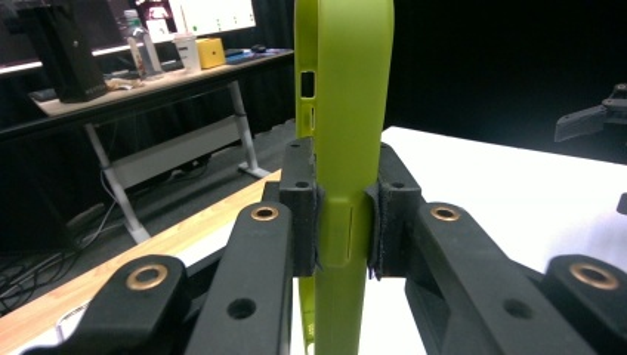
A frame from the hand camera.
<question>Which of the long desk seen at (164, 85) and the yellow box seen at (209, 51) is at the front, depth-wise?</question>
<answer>Looks like the long desk.</answer>
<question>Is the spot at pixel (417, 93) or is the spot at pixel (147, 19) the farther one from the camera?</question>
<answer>The spot at pixel (147, 19) is further.</answer>
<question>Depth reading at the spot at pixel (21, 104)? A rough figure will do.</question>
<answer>I'd say 1.4 metres.</answer>
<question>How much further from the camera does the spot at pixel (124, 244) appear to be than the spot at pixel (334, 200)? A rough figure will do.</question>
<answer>Around 1.5 metres, I think.</answer>
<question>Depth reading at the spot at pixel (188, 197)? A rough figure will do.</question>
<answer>It's roughly 1.9 metres from the lens.</answer>
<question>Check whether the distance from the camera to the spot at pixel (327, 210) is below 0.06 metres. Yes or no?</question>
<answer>No</answer>
